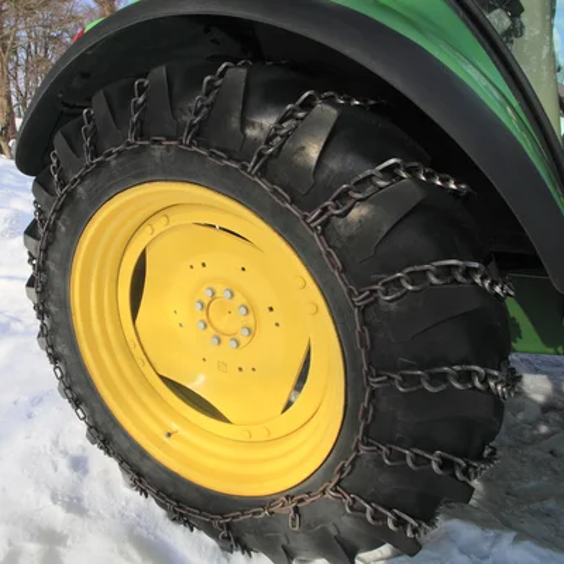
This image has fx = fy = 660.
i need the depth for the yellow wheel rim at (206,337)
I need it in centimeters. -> 191 centimeters, roughly.
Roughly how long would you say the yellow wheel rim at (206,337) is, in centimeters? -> Roughly 97 centimeters.
